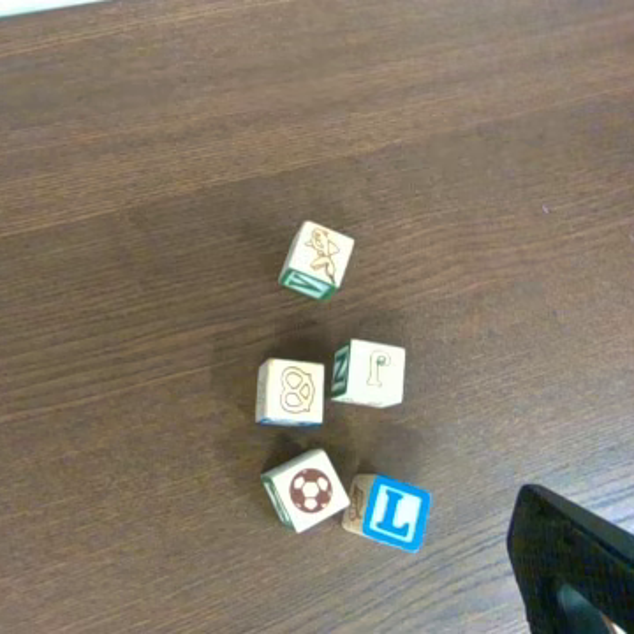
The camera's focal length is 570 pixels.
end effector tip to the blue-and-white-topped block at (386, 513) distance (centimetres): 21.0
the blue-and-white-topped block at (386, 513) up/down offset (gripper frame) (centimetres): down: 13.8
